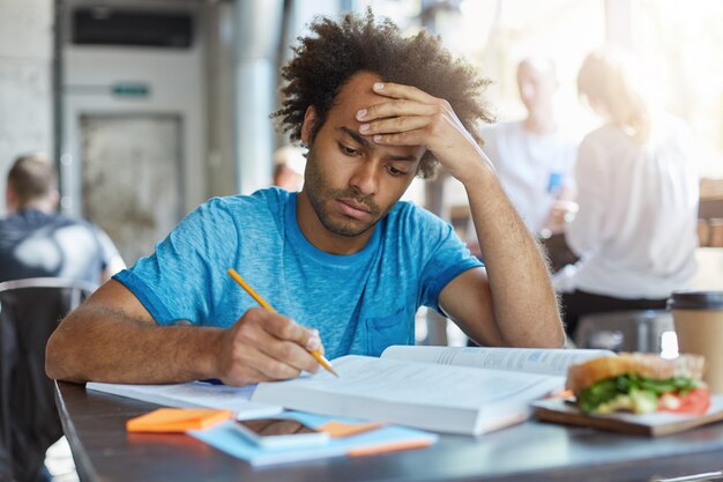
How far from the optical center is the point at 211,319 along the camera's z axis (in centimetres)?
155

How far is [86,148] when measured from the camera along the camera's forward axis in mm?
10727

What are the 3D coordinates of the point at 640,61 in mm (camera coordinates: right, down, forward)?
(925, -594, 3199)

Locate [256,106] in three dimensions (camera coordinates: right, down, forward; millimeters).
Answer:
(-853, -1093, 7871)

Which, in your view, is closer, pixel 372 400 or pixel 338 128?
pixel 372 400

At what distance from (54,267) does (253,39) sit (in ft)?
14.6

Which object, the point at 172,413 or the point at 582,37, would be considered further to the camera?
the point at 582,37

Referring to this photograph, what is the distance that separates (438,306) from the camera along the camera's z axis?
1.71 metres

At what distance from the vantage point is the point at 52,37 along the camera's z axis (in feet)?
21.2

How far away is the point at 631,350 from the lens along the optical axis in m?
3.02

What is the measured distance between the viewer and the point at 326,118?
171 centimetres

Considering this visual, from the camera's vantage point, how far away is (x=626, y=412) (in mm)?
868

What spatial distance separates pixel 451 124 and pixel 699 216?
175 centimetres

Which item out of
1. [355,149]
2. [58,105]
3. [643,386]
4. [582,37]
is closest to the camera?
[643,386]

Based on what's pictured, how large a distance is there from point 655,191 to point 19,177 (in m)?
2.37

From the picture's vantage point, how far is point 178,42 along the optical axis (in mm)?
10531

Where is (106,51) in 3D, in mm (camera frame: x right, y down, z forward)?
(-2793, -2078, 10578)

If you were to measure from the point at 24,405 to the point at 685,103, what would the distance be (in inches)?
96.8

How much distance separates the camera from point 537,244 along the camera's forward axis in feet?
5.30

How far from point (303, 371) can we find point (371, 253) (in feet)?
1.87

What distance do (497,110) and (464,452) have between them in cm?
120

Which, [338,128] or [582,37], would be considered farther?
[582,37]

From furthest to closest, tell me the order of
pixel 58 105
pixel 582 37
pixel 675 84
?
pixel 58 105 → pixel 582 37 → pixel 675 84
